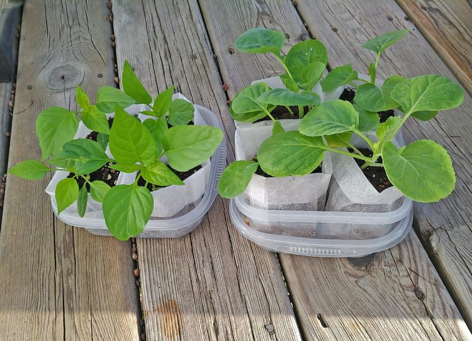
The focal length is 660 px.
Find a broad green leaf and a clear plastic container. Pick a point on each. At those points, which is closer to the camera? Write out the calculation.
Broad green leaf: at (420, 170), depth ≈ 51.8 cm
Clear plastic container: at (325, 229), depth ≈ 62.2 cm
Comparison: 51.8 < 62.2
Closer: broad green leaf
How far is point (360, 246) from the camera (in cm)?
61.5
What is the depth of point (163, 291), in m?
0.624
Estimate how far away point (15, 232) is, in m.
0.675
